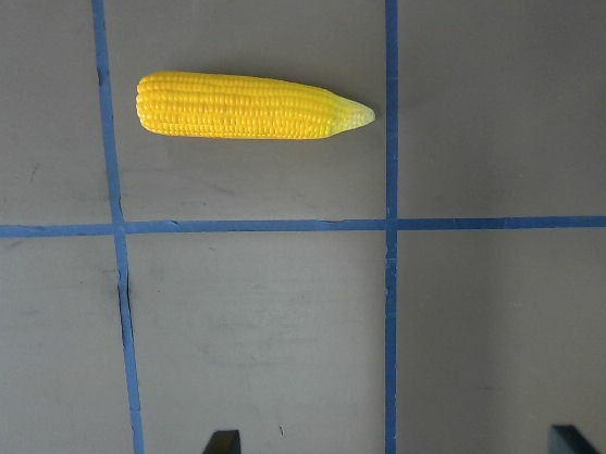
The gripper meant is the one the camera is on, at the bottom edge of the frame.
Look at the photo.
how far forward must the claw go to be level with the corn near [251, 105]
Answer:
23.2 cm.
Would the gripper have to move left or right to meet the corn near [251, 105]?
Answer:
Left.
